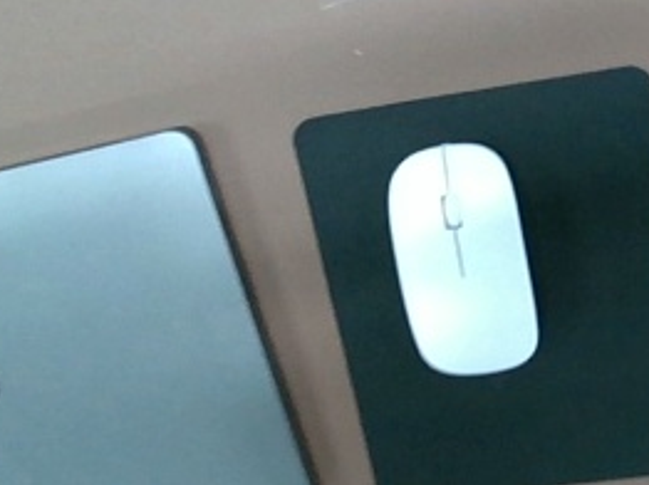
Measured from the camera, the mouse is 433 mm away.
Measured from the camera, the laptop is 476 mm away.
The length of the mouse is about 112 mm.
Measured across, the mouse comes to 58 mm.
